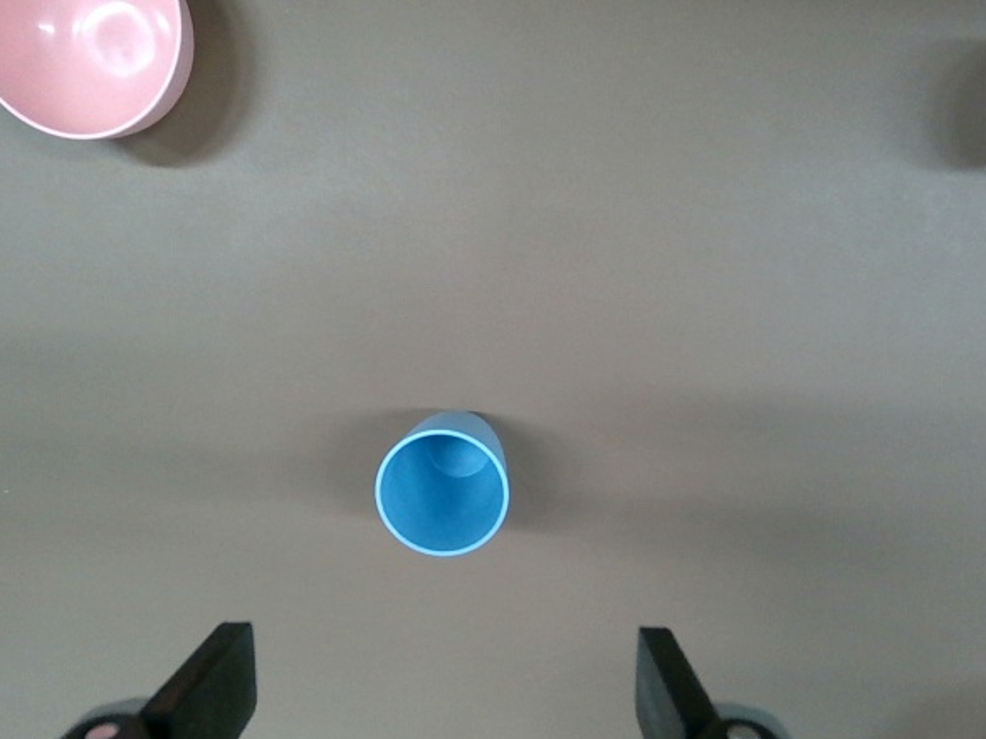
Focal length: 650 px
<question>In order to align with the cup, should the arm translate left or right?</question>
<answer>left</answer>
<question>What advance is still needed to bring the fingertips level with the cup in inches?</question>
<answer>12.5</answer>
